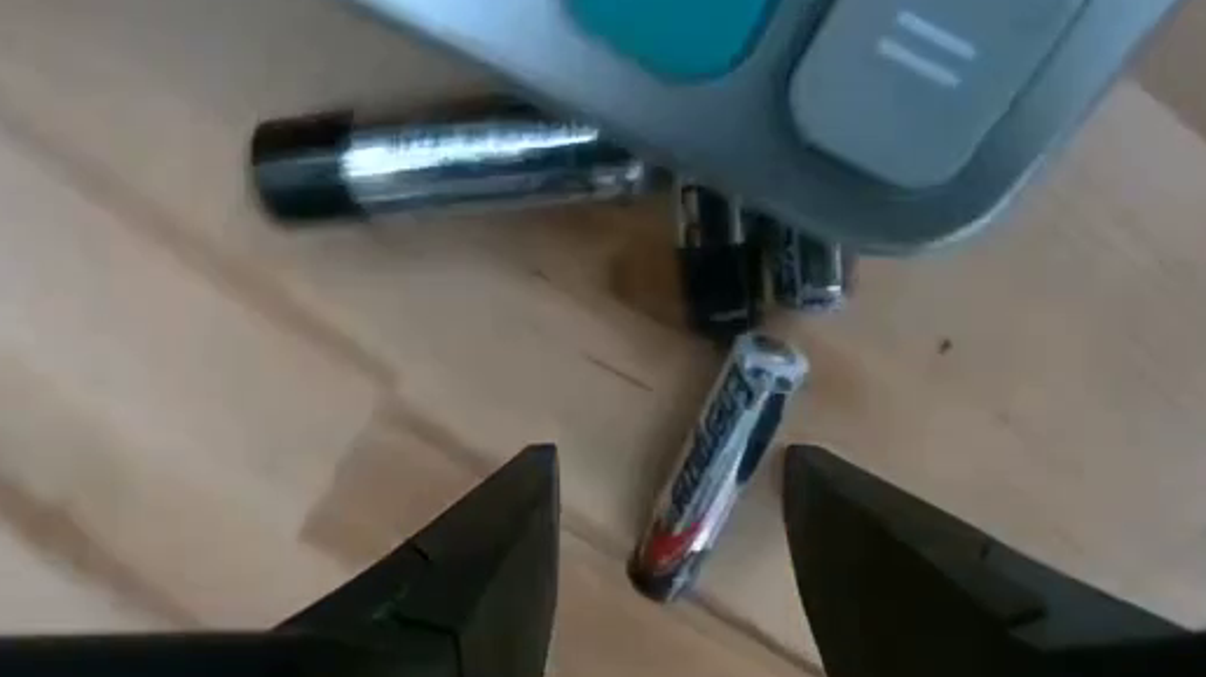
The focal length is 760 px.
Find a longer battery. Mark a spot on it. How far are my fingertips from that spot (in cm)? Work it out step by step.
Where the fingertips would meet: at (683, 477), depth ≈ 10.9 cm
Longer battery: at (443, 165), depth ≈ 8.7 cm
Ahead = object depth - fingertip depth = 8.7 - 10.9 = -2.2 cm
Right of the fingertips ≈ -3.0 cm
Down from the fingertips ≈ -3.9 cm
Total distance = √(ahead² + right² + down²) = √((-2.2)² + (-3.0)² + (-3.9)²) = 5.4 cm
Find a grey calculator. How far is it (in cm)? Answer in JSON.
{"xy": [787, 64], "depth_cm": 6.2}
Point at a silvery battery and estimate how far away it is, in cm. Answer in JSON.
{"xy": [713, 467], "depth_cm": 10.1}
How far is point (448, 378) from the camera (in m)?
0.110
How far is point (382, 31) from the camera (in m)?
0.090
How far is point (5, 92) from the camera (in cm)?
10.4
